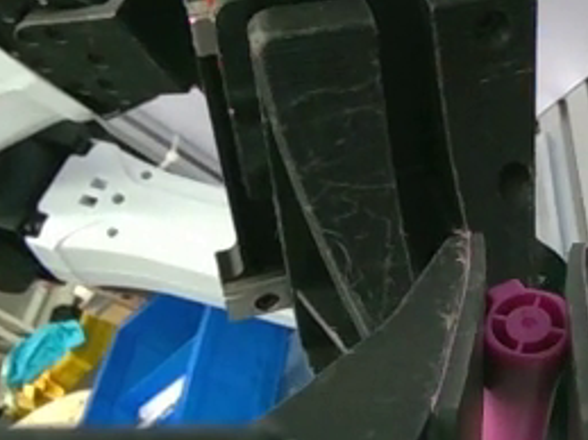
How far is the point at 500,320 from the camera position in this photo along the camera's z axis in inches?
4.65

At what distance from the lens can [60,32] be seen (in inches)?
12.35

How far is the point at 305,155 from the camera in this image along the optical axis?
0.621 ft

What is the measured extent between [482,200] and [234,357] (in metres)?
0.679

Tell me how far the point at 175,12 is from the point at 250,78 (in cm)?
11.7

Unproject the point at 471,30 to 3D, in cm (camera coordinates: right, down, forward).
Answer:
(3.4, -3.6, 18.4)

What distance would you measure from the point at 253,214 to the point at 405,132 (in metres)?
0.049

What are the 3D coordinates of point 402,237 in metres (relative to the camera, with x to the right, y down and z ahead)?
(0.022, 0.003, 0.194)

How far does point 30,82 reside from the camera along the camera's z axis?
0.381 metres

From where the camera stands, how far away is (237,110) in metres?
0.203

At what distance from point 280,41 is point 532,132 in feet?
0.178

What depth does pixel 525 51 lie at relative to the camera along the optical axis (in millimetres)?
188

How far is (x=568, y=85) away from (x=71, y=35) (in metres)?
0.518

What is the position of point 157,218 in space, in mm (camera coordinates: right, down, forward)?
(-62, -1, 509)

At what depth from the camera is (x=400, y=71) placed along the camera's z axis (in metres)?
0.194

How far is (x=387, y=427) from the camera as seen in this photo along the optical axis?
80 millimetres

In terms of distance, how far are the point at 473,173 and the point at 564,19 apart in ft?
1.834

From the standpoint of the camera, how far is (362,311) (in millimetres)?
198
